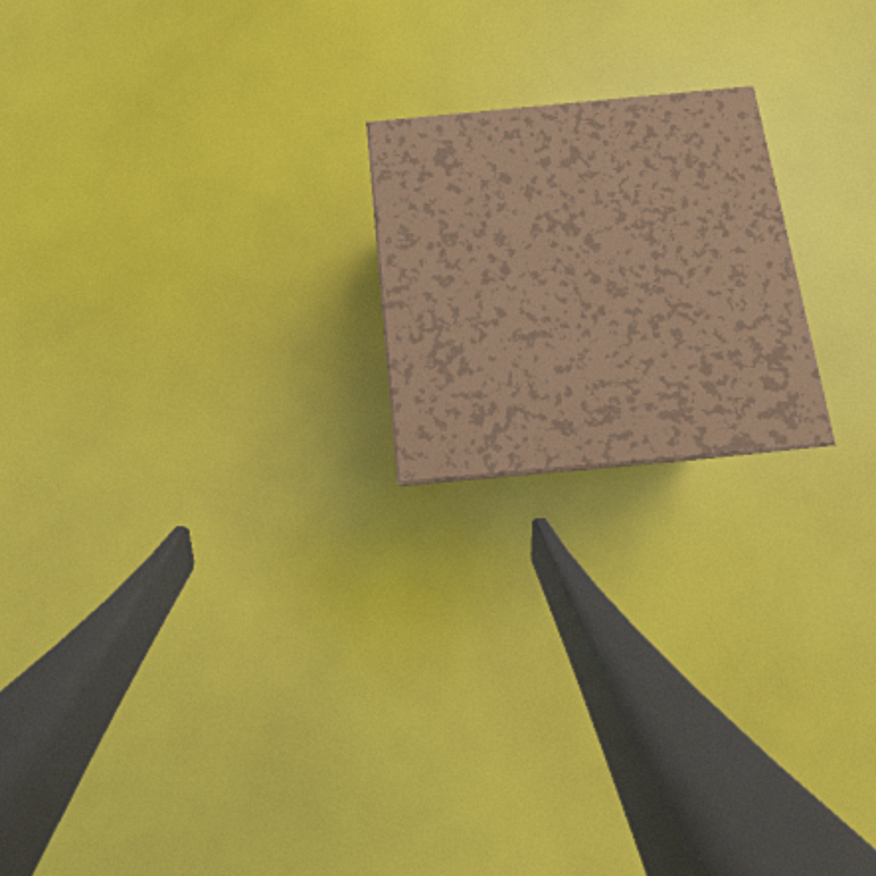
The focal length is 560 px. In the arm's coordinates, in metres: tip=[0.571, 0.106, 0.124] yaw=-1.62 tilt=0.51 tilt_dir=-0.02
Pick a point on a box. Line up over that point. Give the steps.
Box: at (588, 289)
Going straight down, the gripper lands at: (377, 524)
Error right in the image ~ 0.058 m
Error up in the image ~ 0.060 m
Image right, in the arm's axes = (cos(yaw), sin(yaw)) = (cos(-1.62), sin(-1.62)) = (-0.049, -0.999)
Image up, in the arm's axes = (-sin(yaw), cos(yaw)) = (0.999, -0.049)
Move = error right * image right + error up * image up = 0.058 * (-0.049, -0.999) + 0.060 * (0.999, -0.049) = (0.057, -0.061) m
New position = tip + move = (0.571, 0.106) + (0.057, -0.061) = (0.628, 0.045) m
Distance to move = sqrt(0.057**2 + (-0.061)**2) = 0.083 m
Lined up to begin with (within 0.02 m)? 0.083 >= 0.02, so no
